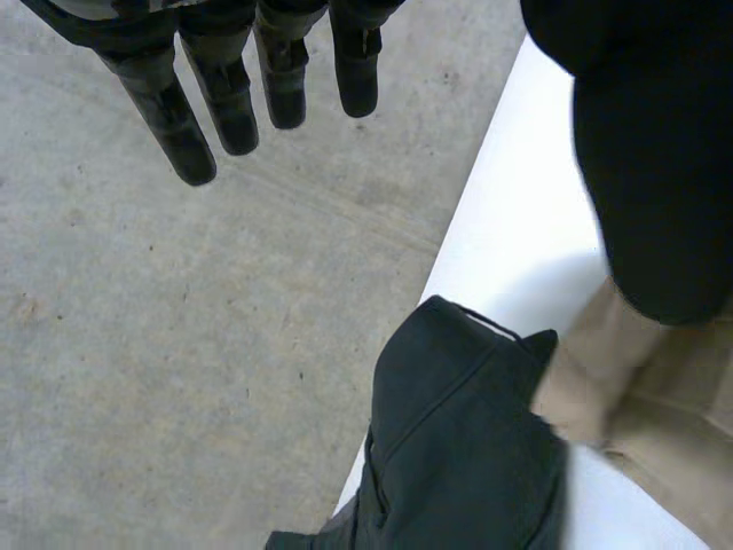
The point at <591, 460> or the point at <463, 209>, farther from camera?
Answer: point at <463, 209>
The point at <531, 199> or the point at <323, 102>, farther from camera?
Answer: point at <323, 102>
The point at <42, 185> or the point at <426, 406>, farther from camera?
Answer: point at <42, 185>
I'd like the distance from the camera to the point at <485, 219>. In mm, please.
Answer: 447
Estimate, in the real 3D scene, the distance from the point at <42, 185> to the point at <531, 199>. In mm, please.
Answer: 514
